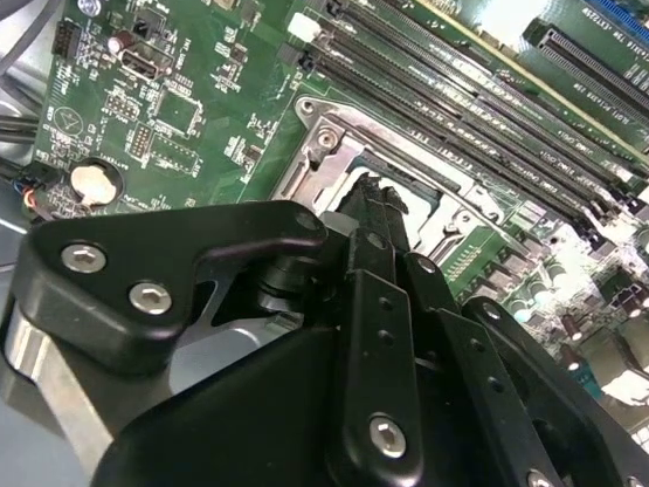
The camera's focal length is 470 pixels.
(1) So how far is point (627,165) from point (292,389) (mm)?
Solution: 176 mm
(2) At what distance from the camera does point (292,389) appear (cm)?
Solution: 7.2 cm
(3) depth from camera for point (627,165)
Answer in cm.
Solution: 18.1 cm
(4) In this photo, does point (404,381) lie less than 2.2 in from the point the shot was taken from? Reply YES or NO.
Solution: NO
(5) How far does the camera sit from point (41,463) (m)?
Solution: 0.160 m
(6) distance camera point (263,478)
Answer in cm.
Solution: 5.8 cm
